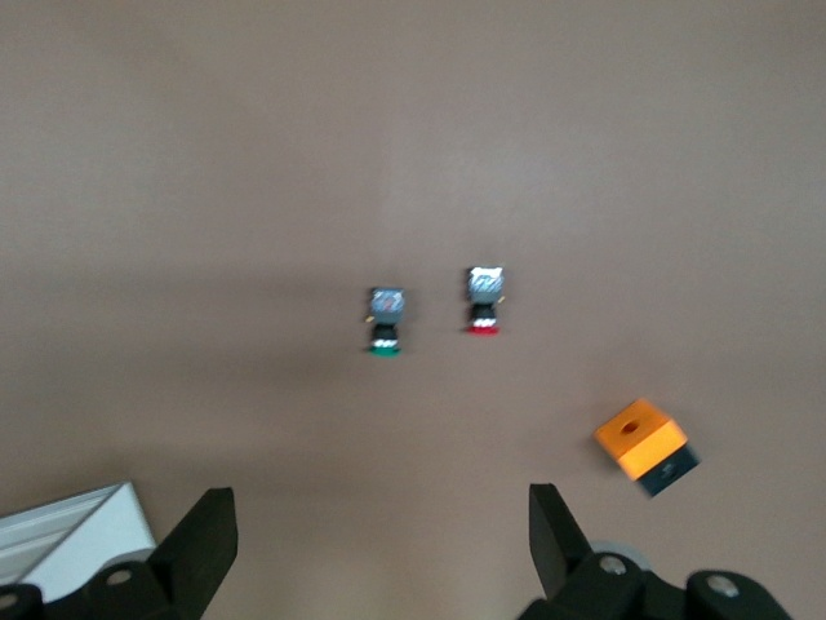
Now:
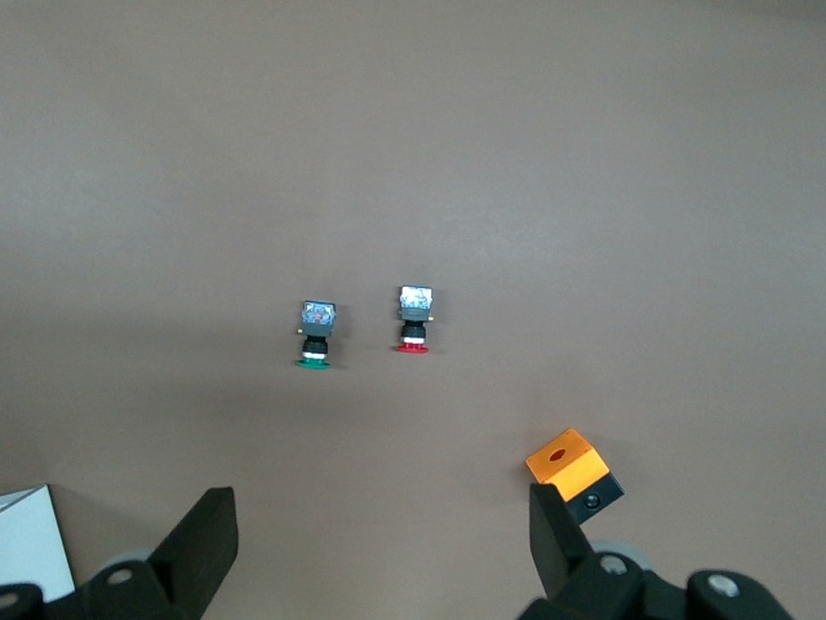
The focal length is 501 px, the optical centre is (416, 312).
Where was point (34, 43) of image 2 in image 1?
[72, 32]
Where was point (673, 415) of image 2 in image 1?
[741, 381]
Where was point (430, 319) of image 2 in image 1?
[500, 300]
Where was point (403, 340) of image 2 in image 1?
[473, 322]
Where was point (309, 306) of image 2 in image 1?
[377, 295]
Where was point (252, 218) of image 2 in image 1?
[312, 206]
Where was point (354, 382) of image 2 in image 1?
[424, 366]
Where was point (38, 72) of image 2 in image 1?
[79, 65]
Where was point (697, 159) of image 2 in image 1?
[772, 118]
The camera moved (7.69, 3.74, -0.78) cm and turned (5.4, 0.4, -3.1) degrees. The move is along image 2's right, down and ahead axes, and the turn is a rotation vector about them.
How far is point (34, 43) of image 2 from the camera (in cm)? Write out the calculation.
Match in image 1: (72, 32)
Lens distortion: small
Corrected for the turn = (72, 32) rotated by (-5.4, -0.4, 3.1) degrees = (97, 73)
Disparity in x = 97 - 34 = 63 px
Pixels from centre = 97 - 416 = -319 px
Depth = (focal length × move right - pixels from centre × move ahead) / disparity = (501 × 7.69 - (-319) × (-0.78)) / 63 = (3852.69 - 248.82) / 63 = 3603.87 / 63 = 57.2 cm
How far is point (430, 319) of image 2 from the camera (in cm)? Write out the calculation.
Match in image 1: (500, 300)
Lens distortion: small
Corrected for the turn = (500, 300) rotated by (-5.4, -0.4, 3.1) degrees = (496, 352)
Disparity in x = 496 - 430 = 66 px
Pixels from centre = 496 - 416 = 80 px
Depth = (focal length × move right - pixels from centre × move ahead) / disparity = (501 × 7.69 - 80 × (-0.78)) / 66 = (3852.69 - (-62.4)) / 66 = 3915.09 / 66 = 59.3 cm
